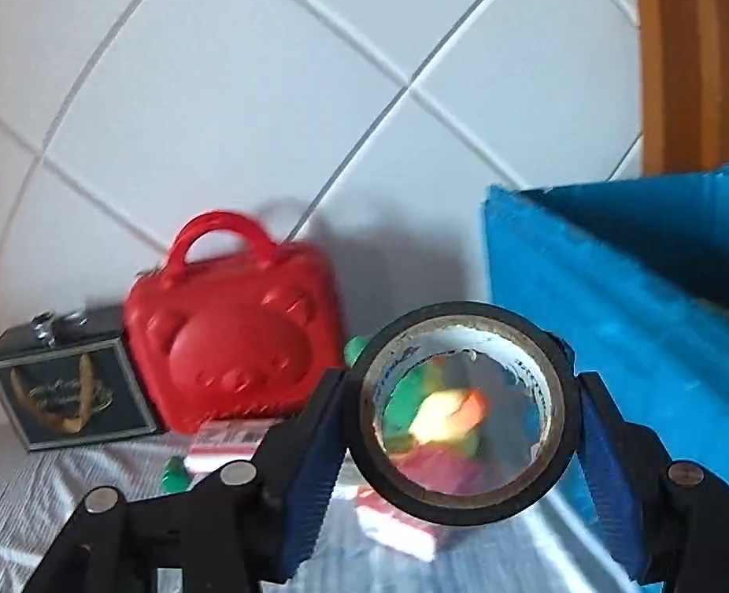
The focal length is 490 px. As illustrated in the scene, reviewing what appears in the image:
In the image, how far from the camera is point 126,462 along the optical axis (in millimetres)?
608

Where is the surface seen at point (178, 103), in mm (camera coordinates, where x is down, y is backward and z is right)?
(-262, -615, -275)

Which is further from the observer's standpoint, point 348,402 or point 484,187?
point 484,187

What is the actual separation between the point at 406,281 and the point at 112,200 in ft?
1.590

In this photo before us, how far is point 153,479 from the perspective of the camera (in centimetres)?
57.5

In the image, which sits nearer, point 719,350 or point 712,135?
point 719,350

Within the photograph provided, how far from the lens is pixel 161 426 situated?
26.11 inches

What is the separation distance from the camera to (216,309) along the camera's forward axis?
0.571 metres

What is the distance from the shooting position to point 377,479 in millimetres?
101

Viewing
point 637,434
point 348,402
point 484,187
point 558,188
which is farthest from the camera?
point 484,187

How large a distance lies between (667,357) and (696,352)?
0.019 m

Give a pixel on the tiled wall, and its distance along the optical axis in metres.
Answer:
[270, 0], 0.587 metres

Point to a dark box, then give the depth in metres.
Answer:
[69,394], 0.604 metres

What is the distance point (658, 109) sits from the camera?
0.665 metres

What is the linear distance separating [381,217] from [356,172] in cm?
8.1

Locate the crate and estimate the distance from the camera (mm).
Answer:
(656, 323), 237 mm

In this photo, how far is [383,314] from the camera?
2.631 feet

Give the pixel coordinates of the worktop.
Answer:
(26,528)

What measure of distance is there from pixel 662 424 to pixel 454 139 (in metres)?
0.587

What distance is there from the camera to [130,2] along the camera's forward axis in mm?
541

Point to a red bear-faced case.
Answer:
(234, 331)

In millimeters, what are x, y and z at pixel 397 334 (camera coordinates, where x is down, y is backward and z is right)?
(9, -115, 8)
